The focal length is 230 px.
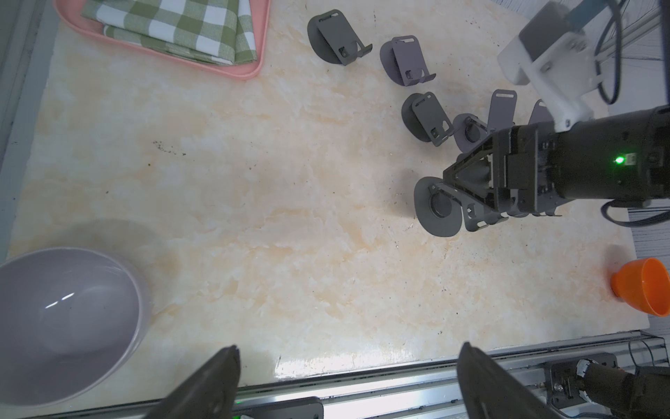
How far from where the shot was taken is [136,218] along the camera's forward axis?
26.2 centimetres

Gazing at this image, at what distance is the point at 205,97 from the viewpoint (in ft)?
0.994

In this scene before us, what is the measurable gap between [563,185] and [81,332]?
445 mm

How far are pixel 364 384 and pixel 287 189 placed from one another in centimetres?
26.4

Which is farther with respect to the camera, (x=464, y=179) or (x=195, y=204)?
(x=195, y=204)

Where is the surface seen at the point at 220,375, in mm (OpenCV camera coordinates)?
(-42, 49, 81)

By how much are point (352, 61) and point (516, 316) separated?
0.496 m

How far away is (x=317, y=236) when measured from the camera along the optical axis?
0.323 m

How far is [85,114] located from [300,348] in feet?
1.155

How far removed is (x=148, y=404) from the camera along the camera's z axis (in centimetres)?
24.1

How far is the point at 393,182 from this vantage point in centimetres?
37.5

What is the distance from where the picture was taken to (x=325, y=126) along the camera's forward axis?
353 millimetres

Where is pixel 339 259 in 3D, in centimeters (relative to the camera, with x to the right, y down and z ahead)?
(-0.5, 4.9, 32.9)

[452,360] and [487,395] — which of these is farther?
[452,360]

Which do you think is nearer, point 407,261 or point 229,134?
point 229,134

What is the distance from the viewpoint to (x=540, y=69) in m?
0.203

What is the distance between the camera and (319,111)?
352mm

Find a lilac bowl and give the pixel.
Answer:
[66, 318]
